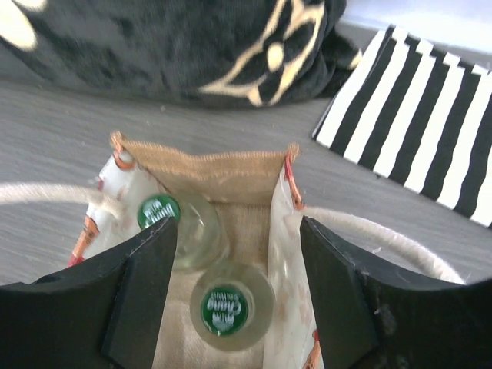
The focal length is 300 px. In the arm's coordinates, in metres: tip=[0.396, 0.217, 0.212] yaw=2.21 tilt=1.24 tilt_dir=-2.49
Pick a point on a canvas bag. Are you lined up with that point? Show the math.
Canvas bag: pixel (207, 174)
Going straight down, the gripper lands at: (247, 267)
Offset right in the image ≈ -0.025 m
Offset up in the image ≈ 0.053 m
Image right, in the arm's axes = (cos(yaw), sin(yaw)) = (cos(2.21), sin(2.21)) = (-0.597, 0.803)
Image up, in the arm's axes = (-sin(yaw), cos(yaw)) = (-0.803, -0.597)
Move = offset right · image right + offset up · image up = -0.025 · (-0.597, 0.803) + 0.053 · (-0.803, -0.597) = (-0.028, -0.052) m
Target = tip + move = (0.396, 0.217) + (-0.028, -0.052) = (0.368, 0.165) m
Distance to move = √((-0.028)² + (-0.052)²) = 0.059 m
Lined up (within 0.02 m)? 0.059 ≥ 0.02, so no
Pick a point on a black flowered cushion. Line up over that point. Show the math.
Black flowered cushion: pixel (192, 46)
Going straight down, the gripper lands at: (247, 267)
Offset right in the image ≈ -0.042 m
Offset up in the image ≈ 0.171 m
Image right, in the arm's axes = (cos(yaw), sin(yaw)) = (cos(2.21), sin(2.21)) = (-0.597, 0.803)
Image up, in the arm's axes = (-sin(yaw), cos(yaw)) = (-0.803, -0.597)
Move = offset right · image right + offset up · image up = -0.042 · (-0.597, 0.803) + 0.171 · (-0.803, -0.597) = (-0.112, -0.136) m
Target = tip + move = (0.396, 0.217) + (-0.112, -0.136) = (0.284, 0.081) m
Distance to move = √((-0.112)² + (-0.136)²) = 0.176 m
Lined up already (within 0.02 m)? 0.176 ≥ 0.02, so no
